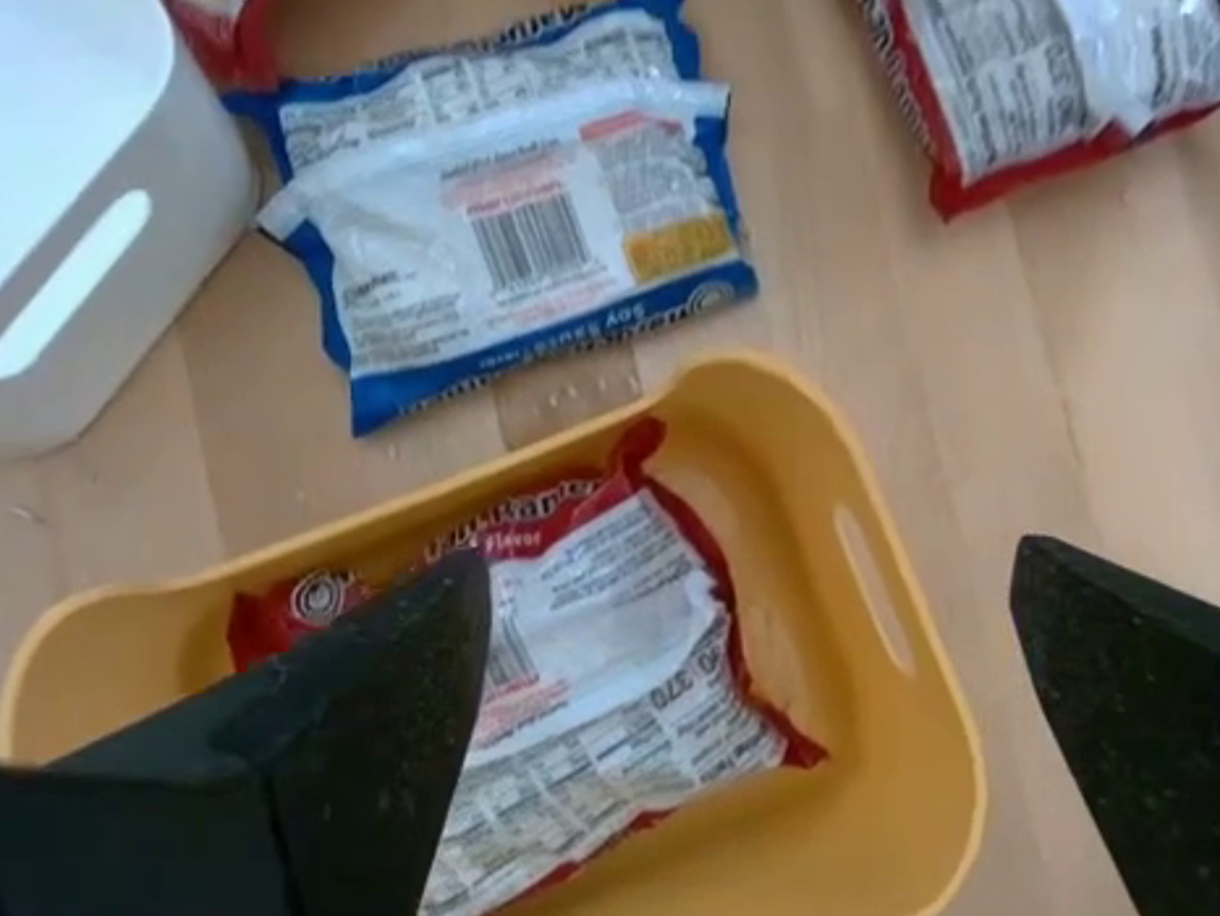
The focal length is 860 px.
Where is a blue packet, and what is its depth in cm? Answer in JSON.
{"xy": [517, 234], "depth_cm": 25.0}
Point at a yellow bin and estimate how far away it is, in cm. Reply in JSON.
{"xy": [836, 844], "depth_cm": 23.5}
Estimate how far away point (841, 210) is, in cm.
29.5
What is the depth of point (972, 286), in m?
0.296
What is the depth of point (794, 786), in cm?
26.1
